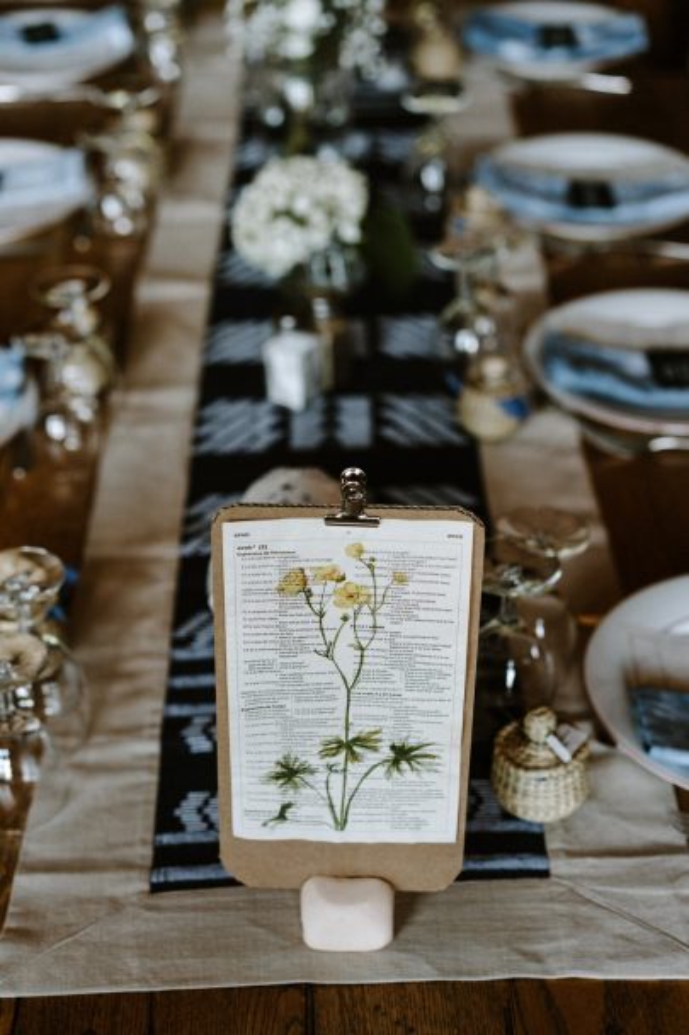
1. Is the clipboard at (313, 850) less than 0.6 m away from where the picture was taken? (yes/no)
no
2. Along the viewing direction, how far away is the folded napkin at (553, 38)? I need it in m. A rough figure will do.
2.50 m
